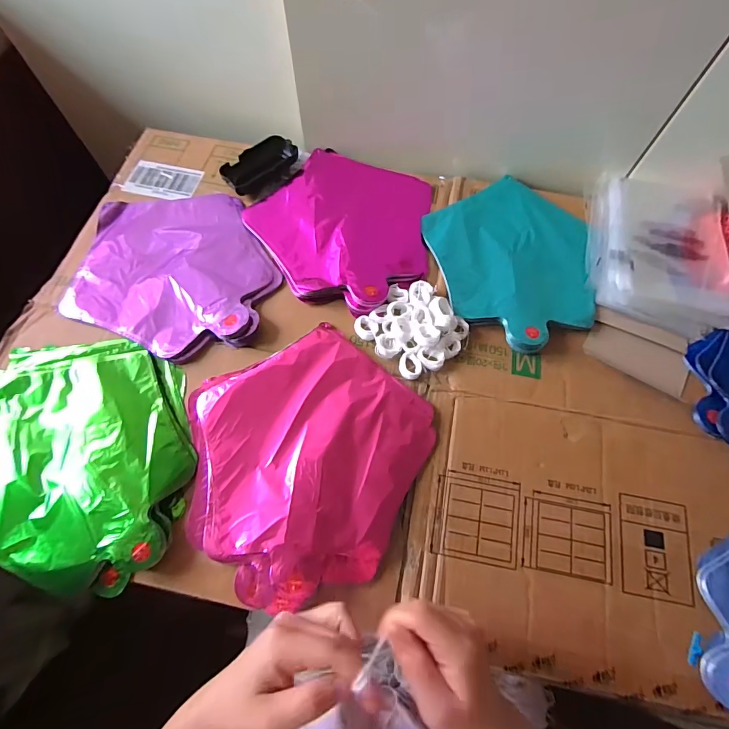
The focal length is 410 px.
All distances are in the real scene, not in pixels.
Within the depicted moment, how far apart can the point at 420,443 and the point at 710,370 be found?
1.134 feet

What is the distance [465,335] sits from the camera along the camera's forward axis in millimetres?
472

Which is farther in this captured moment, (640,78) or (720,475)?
(640,78)

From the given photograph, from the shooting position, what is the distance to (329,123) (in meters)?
0.642

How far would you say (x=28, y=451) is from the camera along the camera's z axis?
0.419 meters

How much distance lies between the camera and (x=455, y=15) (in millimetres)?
568

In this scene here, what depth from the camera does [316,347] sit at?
0.462 m

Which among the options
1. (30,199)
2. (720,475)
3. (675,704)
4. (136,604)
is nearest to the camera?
(675,704)

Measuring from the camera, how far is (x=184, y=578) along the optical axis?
0.379 m

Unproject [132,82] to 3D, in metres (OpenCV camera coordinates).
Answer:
(-0.412, -0.501, 0.724)

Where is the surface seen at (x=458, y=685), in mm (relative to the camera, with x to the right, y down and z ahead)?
(61, 207, 263)

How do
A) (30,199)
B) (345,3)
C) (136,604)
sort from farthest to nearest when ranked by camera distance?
(136,604) > (30,199) > (345,3)

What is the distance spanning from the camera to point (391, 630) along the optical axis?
279mm

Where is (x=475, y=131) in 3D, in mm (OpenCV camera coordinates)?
(172, -361, 631)

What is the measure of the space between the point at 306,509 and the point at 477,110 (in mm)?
615

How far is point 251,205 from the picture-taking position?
1.836ft

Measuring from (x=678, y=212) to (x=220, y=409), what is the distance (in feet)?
2.212

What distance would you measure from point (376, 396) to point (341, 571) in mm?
171

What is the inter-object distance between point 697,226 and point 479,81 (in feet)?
1.223

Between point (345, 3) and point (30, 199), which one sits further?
point (30, 199)

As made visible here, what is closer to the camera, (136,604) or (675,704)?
(675,704)

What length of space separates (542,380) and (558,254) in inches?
7.02

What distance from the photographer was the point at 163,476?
401mm
